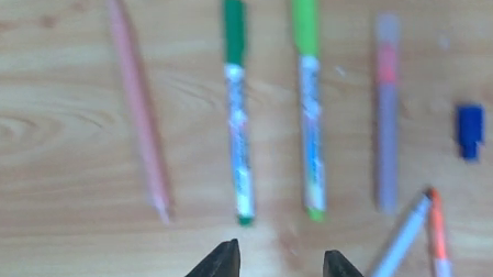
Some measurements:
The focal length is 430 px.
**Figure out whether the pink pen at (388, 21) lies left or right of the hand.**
right

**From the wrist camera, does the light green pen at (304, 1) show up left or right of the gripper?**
right

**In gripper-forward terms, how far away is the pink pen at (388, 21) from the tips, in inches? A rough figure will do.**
7 in

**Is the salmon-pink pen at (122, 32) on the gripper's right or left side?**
left

